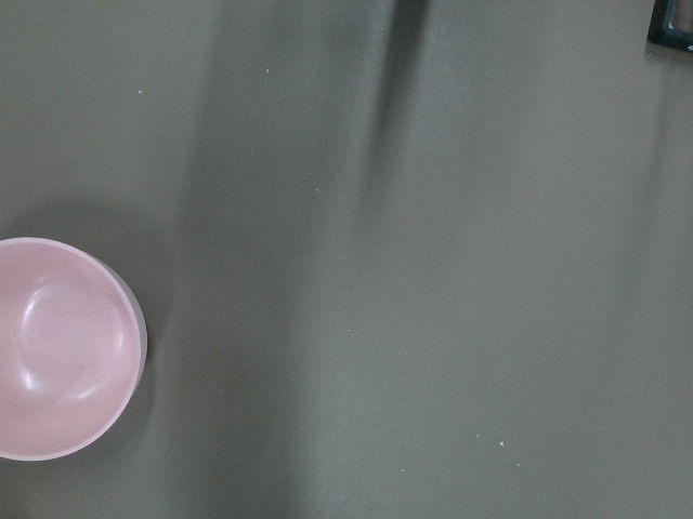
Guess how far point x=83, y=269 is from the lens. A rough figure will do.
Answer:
About 327 mm.
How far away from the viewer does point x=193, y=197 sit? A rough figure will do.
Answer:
About 355 mm.
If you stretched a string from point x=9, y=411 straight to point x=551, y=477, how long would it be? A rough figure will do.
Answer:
About 374 mm.
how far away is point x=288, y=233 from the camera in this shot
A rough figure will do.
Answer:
About 356 mm.
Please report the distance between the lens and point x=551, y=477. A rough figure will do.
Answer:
About 360 mm.
